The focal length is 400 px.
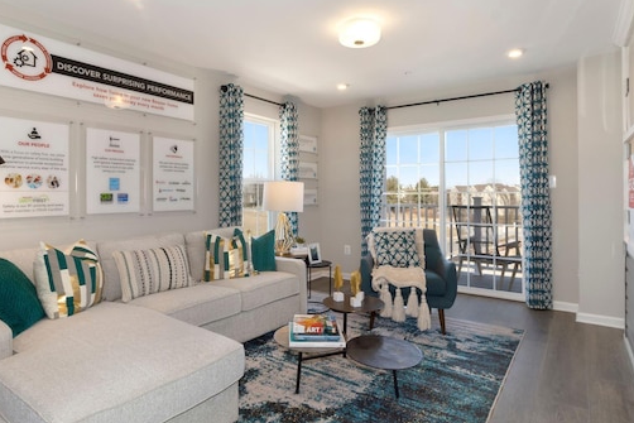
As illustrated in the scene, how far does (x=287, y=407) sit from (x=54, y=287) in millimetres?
1597

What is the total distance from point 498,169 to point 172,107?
150 inches

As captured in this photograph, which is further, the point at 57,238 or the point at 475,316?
the point at 475,316

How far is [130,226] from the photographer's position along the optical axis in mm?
3498

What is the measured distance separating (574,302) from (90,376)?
15.3 feet

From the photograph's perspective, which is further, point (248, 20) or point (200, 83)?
point (200, 83)

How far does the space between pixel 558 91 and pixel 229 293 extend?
405 cm

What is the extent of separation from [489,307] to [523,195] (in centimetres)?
130

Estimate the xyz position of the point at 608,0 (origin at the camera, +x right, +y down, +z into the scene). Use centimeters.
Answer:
(206, -150, 286)

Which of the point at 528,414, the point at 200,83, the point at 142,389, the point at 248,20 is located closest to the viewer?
the point at 142,389

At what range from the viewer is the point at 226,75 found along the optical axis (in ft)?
14.1

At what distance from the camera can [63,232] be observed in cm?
303

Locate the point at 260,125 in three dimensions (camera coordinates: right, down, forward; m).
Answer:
(-0.74, -1.12, 5.07)

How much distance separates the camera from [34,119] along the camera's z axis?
280cm

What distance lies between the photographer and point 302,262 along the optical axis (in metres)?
3.88

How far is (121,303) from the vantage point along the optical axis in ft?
8.93

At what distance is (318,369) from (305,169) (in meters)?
3.36

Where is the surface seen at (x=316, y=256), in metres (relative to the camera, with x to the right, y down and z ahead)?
(-0.02, 0.52, 4.63)

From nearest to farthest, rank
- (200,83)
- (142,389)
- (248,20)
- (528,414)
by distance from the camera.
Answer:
(142,389) → (528,414) → (248,20) → (200,83)

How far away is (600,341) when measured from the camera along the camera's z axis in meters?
3.58

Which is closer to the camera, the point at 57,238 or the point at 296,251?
the point at 57,238

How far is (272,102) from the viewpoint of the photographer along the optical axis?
503 centimetres

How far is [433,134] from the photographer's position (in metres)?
5.31
